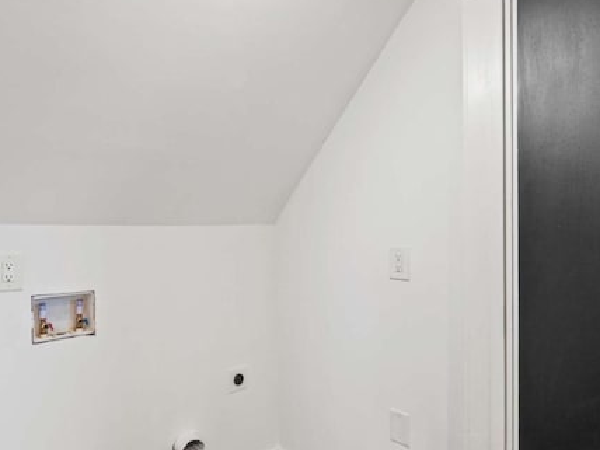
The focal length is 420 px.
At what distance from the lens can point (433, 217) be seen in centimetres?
151

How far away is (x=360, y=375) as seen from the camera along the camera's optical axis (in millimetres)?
1760

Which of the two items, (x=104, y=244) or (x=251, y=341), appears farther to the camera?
(x=251, y=341)

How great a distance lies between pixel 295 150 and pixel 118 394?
1.22 meters

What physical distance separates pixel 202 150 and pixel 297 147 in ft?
1.48

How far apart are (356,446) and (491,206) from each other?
1.19 metres

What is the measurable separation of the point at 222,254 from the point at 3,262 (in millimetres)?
871

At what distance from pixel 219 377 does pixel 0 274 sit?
102cm

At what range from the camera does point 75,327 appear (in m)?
1.45

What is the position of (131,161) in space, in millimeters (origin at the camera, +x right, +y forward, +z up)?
(-595, 1418, 221)

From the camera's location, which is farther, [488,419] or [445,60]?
[445,60]

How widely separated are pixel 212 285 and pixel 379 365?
2.58 feet

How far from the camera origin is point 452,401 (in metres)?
1.47

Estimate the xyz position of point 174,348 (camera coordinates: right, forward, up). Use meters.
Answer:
(-0.54, 1.73, -0.52)

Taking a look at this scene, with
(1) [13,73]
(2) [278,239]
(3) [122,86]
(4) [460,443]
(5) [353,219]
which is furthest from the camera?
(2) [278,239]

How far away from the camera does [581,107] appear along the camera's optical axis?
1.00m

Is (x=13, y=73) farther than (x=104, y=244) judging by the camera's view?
No

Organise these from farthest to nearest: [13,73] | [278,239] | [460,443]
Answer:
[278,239] → [460,443] → [13,73]

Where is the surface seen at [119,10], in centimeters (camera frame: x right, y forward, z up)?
(-49, 109, 58)

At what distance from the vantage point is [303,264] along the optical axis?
78.4 inches

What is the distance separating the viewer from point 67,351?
56.0 inches

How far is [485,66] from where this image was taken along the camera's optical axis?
3.89 ft

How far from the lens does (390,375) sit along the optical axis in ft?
5.43
